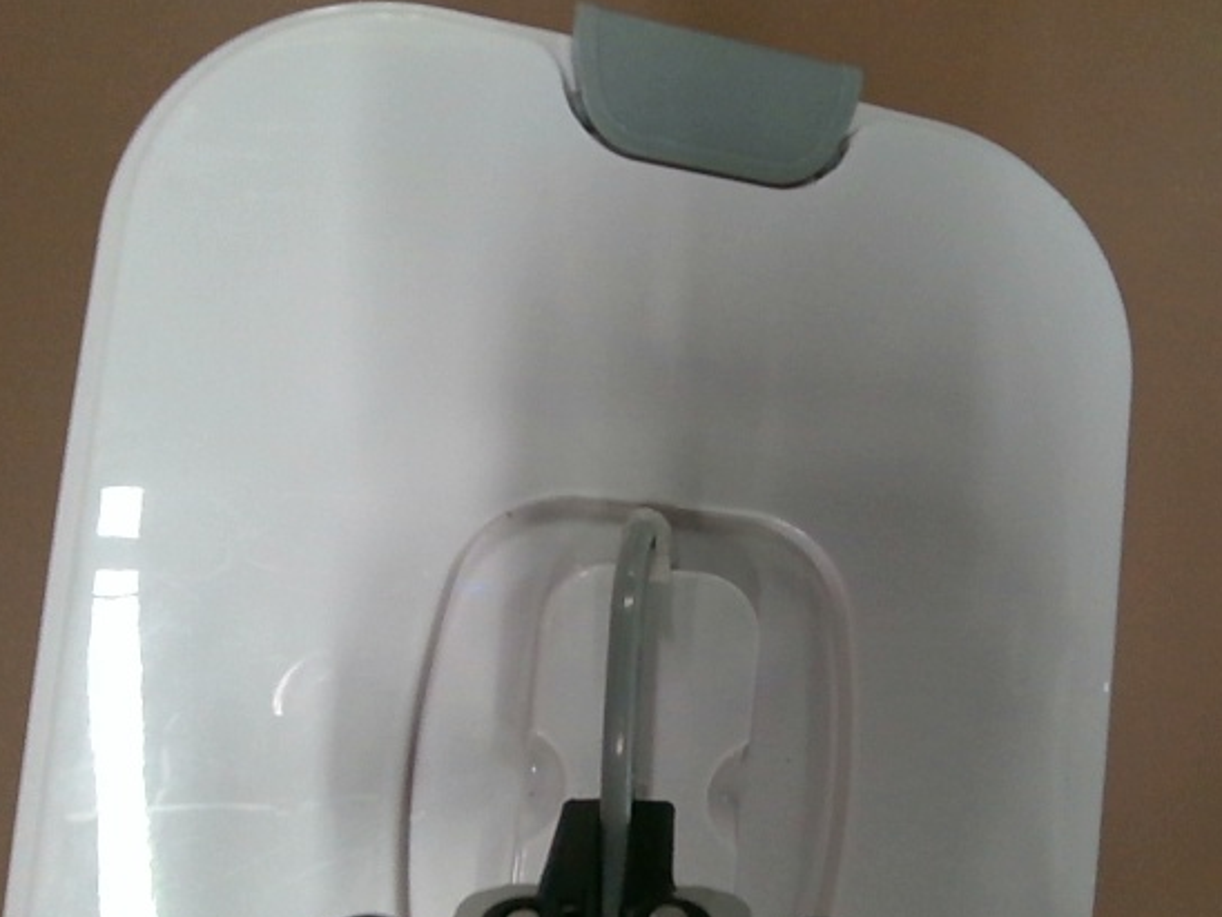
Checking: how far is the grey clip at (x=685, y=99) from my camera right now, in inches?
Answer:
about 8.3 inches
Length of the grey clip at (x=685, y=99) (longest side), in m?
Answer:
about 0.068 metres
